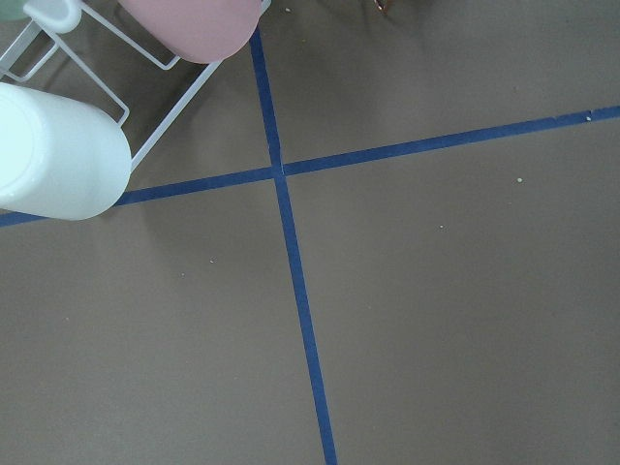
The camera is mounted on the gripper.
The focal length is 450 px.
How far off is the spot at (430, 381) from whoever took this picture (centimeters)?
37.8 centimeters
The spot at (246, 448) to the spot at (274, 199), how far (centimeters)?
20.8 centimeters
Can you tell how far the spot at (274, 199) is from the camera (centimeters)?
36.7 centimeters
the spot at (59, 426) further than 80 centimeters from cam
no
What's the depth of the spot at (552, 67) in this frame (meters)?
0.370 meters
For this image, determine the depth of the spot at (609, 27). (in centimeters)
37.1 centimeters
